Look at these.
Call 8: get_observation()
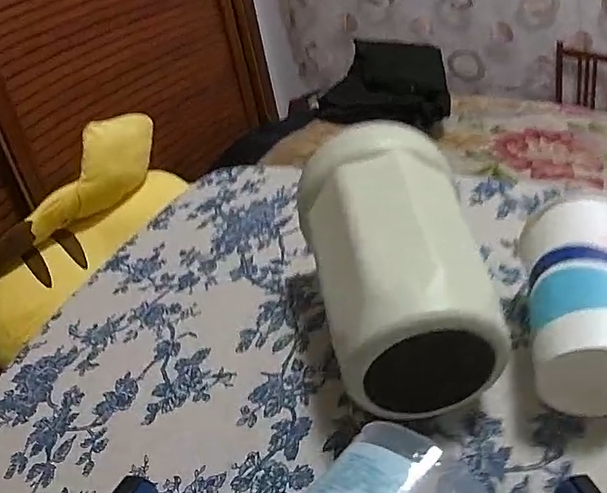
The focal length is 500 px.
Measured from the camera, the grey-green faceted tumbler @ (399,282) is 19 centimeters away.
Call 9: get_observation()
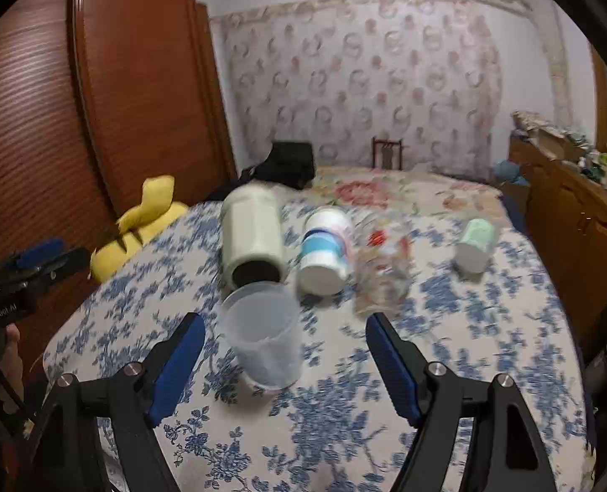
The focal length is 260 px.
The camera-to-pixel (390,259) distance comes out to 26 centimeters.
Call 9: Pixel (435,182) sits 125 centimeters from the camera.
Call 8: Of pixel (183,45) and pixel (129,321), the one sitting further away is pixel (183,45).
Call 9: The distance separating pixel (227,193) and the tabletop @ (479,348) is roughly 123 centimeters.
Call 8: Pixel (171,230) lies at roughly 42 centimeters from the camera.
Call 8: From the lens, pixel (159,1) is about 109 centimeters away.
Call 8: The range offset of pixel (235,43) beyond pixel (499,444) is 117 centimeters.
